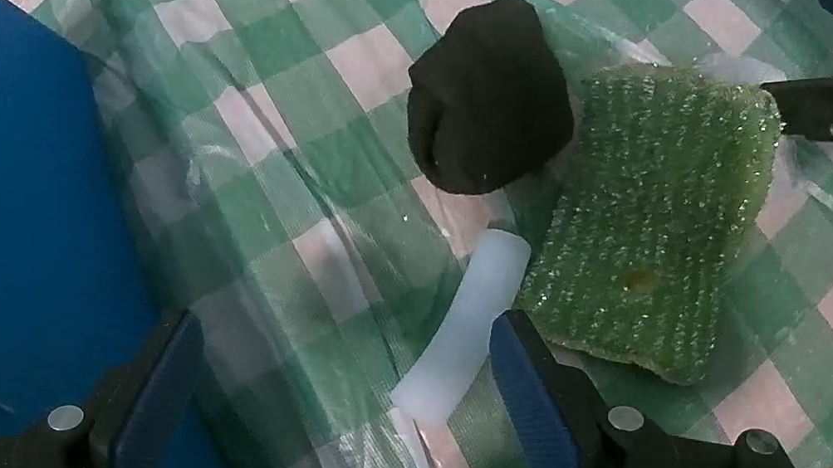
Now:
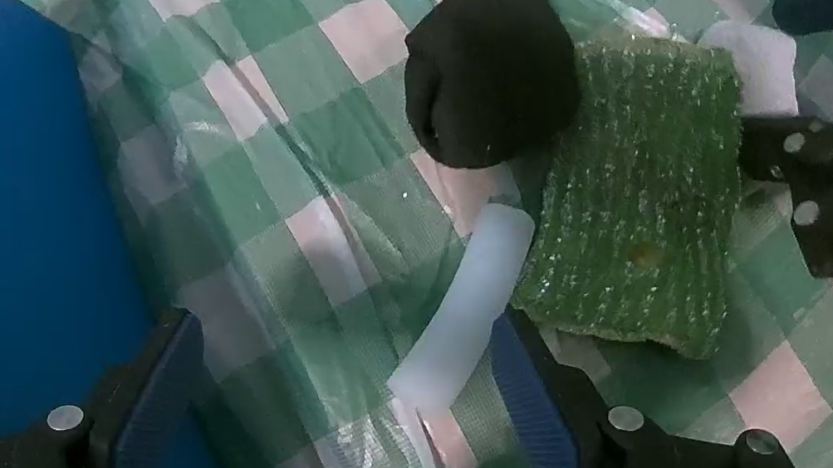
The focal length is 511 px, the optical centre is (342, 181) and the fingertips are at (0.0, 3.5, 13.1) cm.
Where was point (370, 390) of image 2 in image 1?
[372, 401]
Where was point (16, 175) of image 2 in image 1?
[36, 191]
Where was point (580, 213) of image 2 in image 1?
[584, 235]
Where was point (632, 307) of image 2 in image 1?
[623, 330]
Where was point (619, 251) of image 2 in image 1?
[618, 275]
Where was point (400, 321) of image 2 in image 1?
[401, 338]
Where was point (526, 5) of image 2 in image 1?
[523, 39]
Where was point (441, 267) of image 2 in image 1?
[440, 288]
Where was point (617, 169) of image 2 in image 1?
[624, 197]
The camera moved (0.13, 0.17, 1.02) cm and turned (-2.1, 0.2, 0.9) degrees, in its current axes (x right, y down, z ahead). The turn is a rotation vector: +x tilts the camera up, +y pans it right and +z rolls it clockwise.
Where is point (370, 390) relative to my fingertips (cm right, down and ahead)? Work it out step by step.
Same point in image 1: (372, 401)
Lens distortion: too large to triangulate
Depth ~ 14.8 cm
Right of the camera ~ 0.9 cm
Down from the camera ~ 6.5 cm
Offset = (right, down, depth) - fingertips = (0.9, 6.5, 14.8) - (0.0, 3.5, 13.1) = (0.9, 3.0, 1.7) cm
Between the fingers? no
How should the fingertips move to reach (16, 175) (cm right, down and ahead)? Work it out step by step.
Same point in image 1: (36, 191)
Lens distortion: too large to triangulate
Depth ~ 14.8 cm
Right of the camera ~ -11.1 cm
Down from the camera ~ -0.2 cm
Offset = (right, down, depth) - fingertips = (-11.1, -0.2, 14.8) - (0.0, 3.5, 13.1) = (-11.1, -3.7, 1.7) cm
Between the fingers? no
